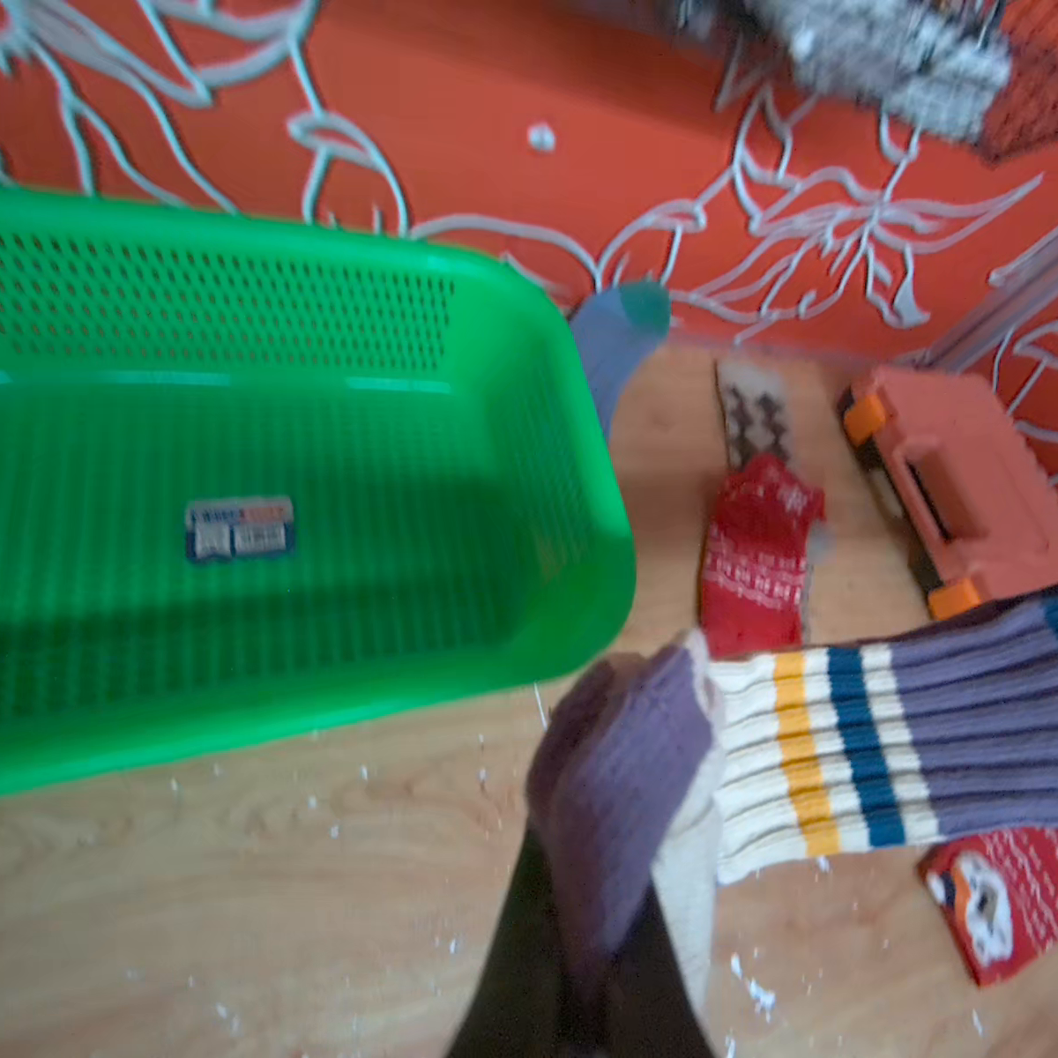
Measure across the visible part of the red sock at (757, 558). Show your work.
True span ≈ 8.3 cm
Edge pixels: (705, 550), (807, 567)
Apparent span = sqrt((807 - 705)^2 + (567 - 550)^2) = 103 px
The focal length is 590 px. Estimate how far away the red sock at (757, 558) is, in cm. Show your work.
Depth = focal length * true span / apparent span = 590 * 8.3 / 103 = 47.5 cm
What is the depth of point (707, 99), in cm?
41.6
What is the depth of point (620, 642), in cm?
40.3
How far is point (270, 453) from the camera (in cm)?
36.8
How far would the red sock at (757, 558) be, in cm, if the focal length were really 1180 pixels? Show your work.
Depth = focal length * true span / apparent span = 1180 * 8.3 / 103 = 95.1 cm
